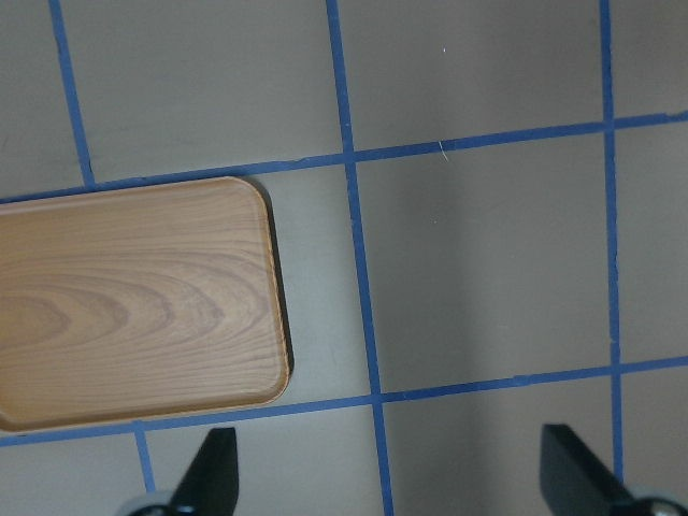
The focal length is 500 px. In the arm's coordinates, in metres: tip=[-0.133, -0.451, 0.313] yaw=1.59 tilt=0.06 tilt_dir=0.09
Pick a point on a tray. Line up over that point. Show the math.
Tray: pixel (140, 296)
Spot straight below the gripper: (358, 265)
Gap right in the image ~ -0.210 m
Gap up in the image ~ -0.026 m
Image right, in the arm's axes = (cos(yaw), sin(yaw)) = (cos(1.59), sin(1.59)) = (-0.019, 1.000)
Image up, in the arm's axes = (-sin(yaw), cos(yaw)) = (-1.000, -0.019)
Move = gap right * image right + gap up * image up = -0.210 * (-0.019, 1.000) + (-0.026) * (-1.000, -0.019) = (0.030, -0.210) m
New position = tip + move = (-0.133, -0.451) + (0.030, -0.210) = (-0.103, -0.661) m
Distance to move = sqrt(0.030**2 + (-0.210)**2) = 0.212 m
Already lined up (within 0.02 m)? 0.212 >= 0.02, so no
